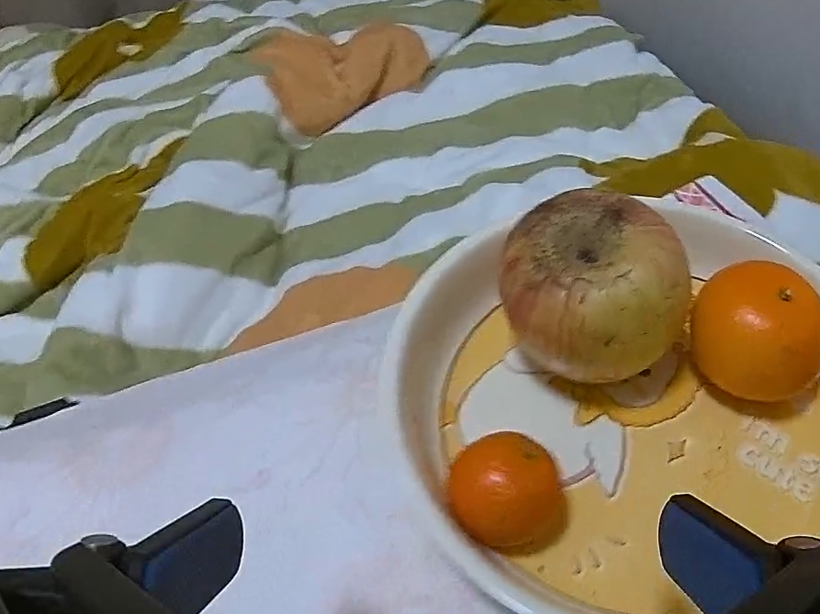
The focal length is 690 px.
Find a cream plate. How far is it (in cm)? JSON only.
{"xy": [444, 313], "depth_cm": 26.7}
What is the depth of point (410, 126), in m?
0.73
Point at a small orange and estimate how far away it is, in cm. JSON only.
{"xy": [506, 496], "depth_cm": 20.3}
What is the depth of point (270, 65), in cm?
72.8
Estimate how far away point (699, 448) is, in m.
0.24
